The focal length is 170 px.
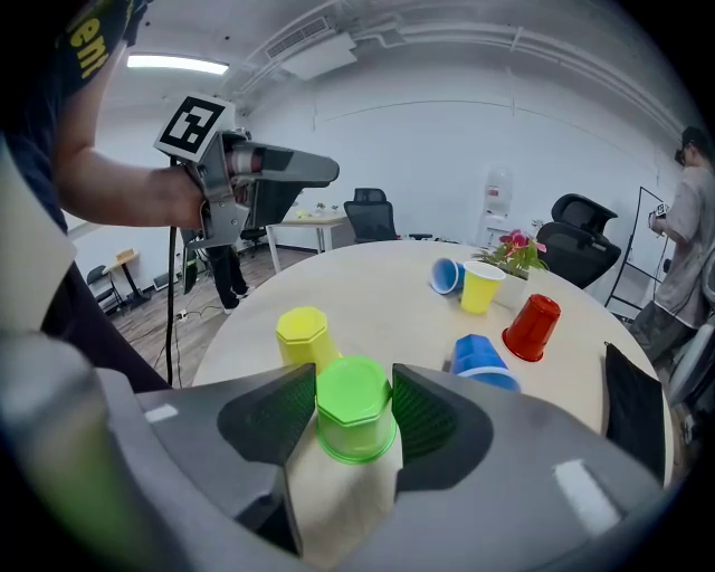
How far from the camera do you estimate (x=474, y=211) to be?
158.3 centimetres

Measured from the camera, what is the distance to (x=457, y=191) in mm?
1583

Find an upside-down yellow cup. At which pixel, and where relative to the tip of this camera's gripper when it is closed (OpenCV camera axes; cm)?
(302,335), offset (-3.8, -0.9, 2.6)

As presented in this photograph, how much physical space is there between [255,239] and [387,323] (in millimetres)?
3647

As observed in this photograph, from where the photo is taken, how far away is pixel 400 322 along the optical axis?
0.843 feet

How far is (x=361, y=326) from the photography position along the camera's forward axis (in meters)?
0.250

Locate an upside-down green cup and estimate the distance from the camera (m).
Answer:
[354, 408], 0.094 m

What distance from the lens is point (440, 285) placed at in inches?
13.00

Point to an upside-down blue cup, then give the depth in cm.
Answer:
(484,360), 11.7 cm

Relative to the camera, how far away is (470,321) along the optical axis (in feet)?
0.807

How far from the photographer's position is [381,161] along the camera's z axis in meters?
1.820

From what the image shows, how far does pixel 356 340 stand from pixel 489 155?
2261 millimetres

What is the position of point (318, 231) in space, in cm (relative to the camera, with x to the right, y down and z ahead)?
(-61.0, -83.3, 266.6)

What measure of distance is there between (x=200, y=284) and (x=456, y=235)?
11.671ft

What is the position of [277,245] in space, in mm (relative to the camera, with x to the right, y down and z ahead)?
(-1694, -804, 3397)

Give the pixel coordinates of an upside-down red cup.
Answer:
[532, 325]

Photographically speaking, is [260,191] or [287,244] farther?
[287,244]

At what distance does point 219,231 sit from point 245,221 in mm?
29

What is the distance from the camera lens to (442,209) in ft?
5.713

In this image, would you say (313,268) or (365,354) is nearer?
(365,354)

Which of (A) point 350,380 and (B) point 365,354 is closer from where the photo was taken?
(A) point 350,380
